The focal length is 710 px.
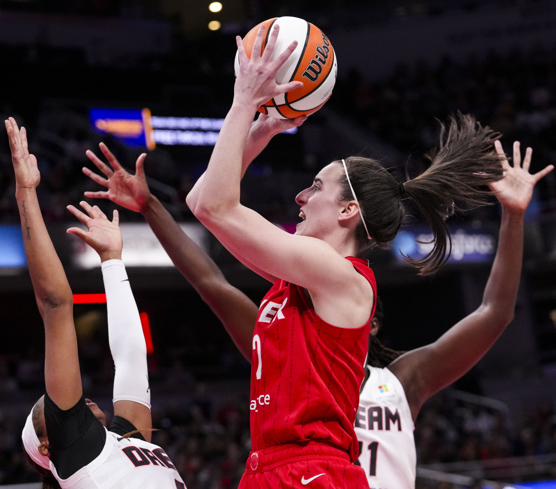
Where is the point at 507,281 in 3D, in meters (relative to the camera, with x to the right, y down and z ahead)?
(1.05, 0.17, 3.25)

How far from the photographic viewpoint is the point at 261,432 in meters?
2.24

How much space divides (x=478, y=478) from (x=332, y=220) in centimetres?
738

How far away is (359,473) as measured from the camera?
7.37ft

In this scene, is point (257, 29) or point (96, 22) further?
point (96, 22)

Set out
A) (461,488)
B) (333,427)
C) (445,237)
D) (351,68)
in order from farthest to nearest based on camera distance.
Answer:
(351,68) > (461,488) > (445,237) > (333,427)

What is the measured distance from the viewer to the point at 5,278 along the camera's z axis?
13869 millimetres

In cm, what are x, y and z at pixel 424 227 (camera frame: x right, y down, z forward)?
(299, -35, 1444)

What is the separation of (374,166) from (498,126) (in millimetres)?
15502

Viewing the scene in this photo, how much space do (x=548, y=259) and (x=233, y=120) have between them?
14.2m

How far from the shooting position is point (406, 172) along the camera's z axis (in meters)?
2.85

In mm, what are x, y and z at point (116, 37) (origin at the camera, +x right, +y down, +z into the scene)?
(-4329, -5536, 18894)

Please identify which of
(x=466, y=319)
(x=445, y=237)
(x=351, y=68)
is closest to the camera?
(x=445, y=237)

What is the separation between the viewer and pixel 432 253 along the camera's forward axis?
272cm

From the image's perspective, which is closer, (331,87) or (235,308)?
(331,87)

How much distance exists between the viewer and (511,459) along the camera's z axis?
437 inches

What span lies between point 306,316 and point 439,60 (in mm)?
19002

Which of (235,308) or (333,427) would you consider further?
(235,308)

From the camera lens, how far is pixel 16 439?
9.55 metres

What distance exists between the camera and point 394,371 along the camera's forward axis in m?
3.24

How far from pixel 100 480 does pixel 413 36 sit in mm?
19668

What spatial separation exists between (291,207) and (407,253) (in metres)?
2.69

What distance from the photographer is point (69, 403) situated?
2160 mm
